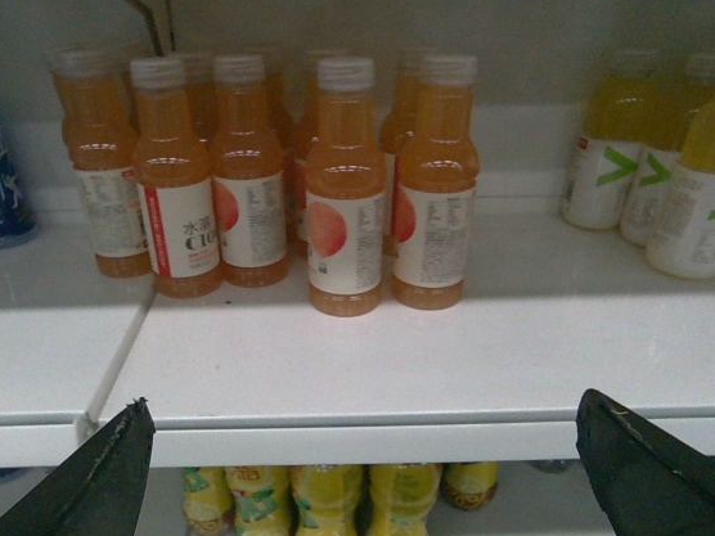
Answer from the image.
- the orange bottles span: 20 cm.
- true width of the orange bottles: 6 cm.
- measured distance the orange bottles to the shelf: 13 cm.
